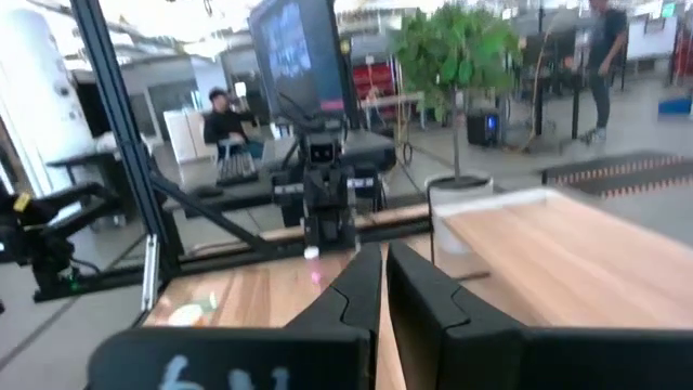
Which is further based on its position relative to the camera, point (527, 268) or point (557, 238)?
point (557, 238)

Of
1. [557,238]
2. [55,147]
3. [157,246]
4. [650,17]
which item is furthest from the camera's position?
[650,17]

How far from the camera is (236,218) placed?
1141 mm

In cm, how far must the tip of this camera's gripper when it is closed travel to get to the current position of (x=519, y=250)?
34.6

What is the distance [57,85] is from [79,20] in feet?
12.850

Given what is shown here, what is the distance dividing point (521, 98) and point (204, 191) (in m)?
4.585

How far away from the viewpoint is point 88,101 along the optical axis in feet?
13.180

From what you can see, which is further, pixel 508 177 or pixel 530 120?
pixel 530 120

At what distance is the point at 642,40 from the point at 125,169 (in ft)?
20.002

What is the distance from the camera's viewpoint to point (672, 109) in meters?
4.836

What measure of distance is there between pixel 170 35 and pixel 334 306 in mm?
5122

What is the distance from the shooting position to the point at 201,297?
680mm

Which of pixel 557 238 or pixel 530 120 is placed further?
pixel 530 120

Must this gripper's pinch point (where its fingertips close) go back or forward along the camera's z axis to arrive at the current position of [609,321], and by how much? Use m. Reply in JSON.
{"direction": "forward", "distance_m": 0.168}

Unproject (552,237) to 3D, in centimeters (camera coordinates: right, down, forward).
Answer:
(24.3, 4.9, 41.8)

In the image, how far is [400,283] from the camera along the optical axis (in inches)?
3.29

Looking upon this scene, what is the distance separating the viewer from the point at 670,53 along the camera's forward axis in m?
4.541

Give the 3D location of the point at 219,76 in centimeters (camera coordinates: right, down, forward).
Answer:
(-168.7, -154.8, 445.7)

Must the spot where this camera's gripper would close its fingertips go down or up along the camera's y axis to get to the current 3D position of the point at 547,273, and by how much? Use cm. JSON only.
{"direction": "down", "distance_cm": 5.9}

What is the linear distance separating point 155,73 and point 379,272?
5.119 metres

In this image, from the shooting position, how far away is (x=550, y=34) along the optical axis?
4087 millimetres

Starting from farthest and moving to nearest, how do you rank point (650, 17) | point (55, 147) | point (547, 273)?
point (650, 17) > point (55, 147) > point (547, 273)

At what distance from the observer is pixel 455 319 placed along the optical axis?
0.197ft

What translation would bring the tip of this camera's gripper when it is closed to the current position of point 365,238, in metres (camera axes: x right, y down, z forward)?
(0.023, 0.078, 0.701)

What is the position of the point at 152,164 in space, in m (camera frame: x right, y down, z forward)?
(-0.402, -0.067, 0.701)

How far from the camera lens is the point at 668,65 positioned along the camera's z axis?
4598mm

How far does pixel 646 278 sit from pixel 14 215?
97.9 centimetres
